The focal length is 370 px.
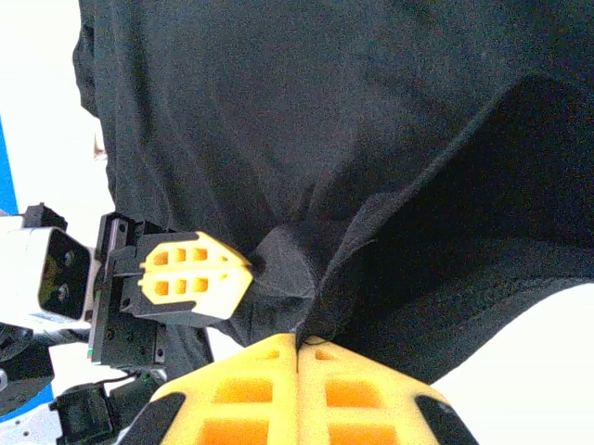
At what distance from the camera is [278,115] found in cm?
24.2

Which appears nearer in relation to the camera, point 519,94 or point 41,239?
point 519,94

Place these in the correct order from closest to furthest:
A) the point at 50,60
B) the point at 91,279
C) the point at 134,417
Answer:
1. the point at 91,279
2. the point at 134,417
3. the point at 50,60

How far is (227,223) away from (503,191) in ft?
0.661

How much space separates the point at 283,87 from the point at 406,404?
21.2cm

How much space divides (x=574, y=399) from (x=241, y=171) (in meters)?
0.230

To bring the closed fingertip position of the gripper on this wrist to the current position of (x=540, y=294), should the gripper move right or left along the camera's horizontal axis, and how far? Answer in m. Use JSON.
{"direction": "right", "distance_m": 0.074}

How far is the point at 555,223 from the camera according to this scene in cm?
13.2

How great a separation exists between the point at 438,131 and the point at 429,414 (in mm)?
131

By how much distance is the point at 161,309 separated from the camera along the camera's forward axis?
0.689ft

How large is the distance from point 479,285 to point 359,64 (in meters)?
0.125

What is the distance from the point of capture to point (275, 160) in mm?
251

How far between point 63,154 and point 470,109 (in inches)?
30.99

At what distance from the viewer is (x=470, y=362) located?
0.542 ft

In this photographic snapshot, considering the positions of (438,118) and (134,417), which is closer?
(438,118)

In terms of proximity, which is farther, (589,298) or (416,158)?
(416,158)

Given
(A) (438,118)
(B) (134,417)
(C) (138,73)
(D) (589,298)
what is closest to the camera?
(D) (589,298)

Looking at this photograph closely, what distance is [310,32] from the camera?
0.210 m

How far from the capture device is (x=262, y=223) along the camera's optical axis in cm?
26.7

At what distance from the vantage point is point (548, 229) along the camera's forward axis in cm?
13.4

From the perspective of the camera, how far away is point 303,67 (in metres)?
0.219

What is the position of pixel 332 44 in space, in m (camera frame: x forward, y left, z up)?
(0.198, -0.021, 0.098)

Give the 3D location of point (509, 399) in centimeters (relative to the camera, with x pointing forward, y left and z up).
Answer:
(15.3, -9.1, -7.5)

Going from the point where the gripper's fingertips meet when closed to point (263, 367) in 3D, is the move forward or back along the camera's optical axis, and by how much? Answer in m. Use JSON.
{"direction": "back", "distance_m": 0.021}

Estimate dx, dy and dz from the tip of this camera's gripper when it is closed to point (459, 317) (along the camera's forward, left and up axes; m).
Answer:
(0.023, -0.052, 0.003)

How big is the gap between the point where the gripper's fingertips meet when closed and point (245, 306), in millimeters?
179

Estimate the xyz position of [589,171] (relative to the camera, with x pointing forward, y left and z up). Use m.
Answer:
(0.121, -0.099, 0.017)
